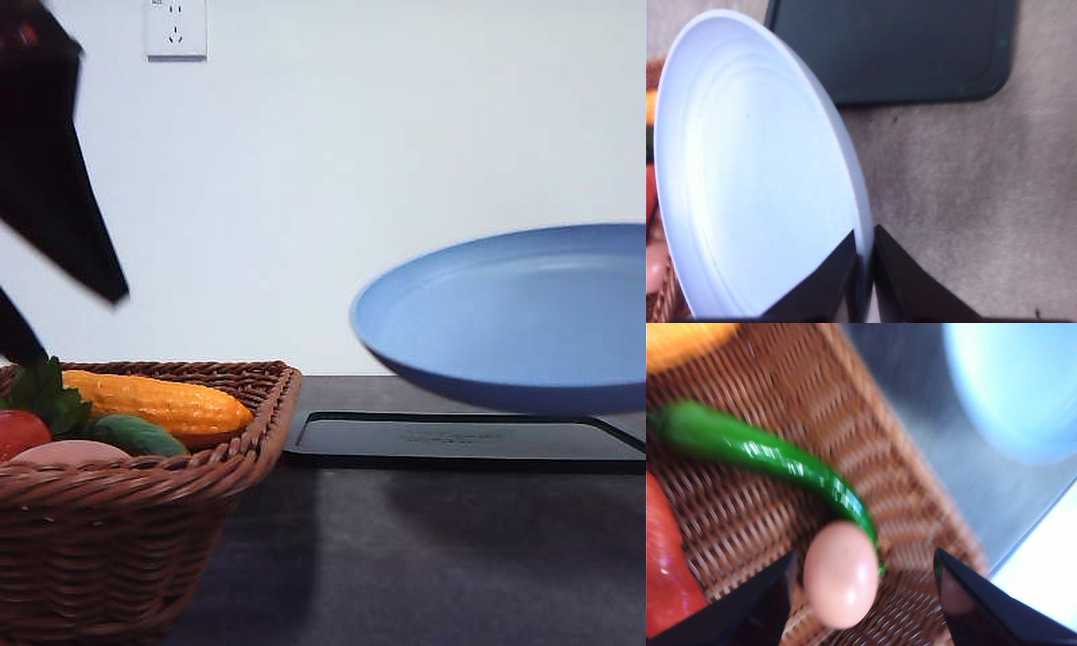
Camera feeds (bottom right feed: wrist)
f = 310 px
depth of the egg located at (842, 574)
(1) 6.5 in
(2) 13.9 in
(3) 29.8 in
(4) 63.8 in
(1)
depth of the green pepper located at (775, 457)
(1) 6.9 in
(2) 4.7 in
(1)
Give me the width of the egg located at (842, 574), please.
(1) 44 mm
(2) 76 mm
(1)
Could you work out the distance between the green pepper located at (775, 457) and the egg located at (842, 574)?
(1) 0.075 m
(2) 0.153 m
(1)
